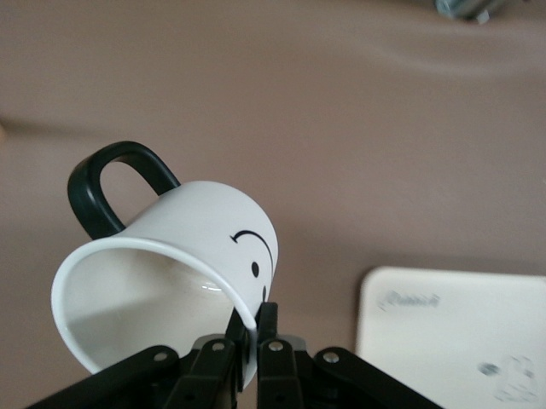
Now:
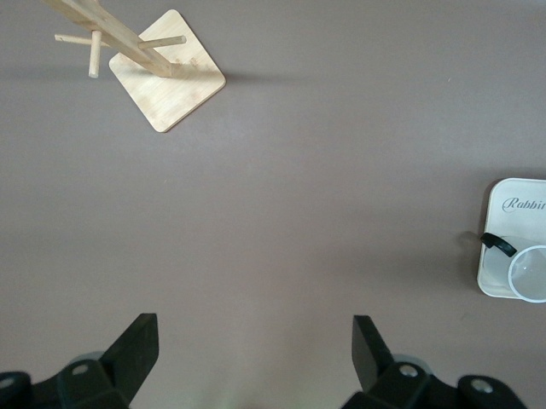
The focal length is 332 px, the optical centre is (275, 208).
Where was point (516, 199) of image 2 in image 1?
[394, 294]
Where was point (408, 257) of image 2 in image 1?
hidden
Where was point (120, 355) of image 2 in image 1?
on the gripper
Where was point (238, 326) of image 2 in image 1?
out of view
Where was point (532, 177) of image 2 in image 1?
[412, 266]
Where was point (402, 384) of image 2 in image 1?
on the gripper
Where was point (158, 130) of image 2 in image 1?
out of view
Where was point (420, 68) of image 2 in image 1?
[268, 128]
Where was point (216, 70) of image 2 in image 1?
out of view
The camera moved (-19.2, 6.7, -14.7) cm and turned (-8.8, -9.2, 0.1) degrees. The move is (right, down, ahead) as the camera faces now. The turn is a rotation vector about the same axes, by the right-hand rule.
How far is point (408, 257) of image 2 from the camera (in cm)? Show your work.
Match in image 1: hidden, so can't triangulate
Estimated depth ~ 61.8 cm
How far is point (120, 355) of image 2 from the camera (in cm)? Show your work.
Match in image 1: it moves with the camera, so can't triangulate
Estimated depth ~ 11.7 cm
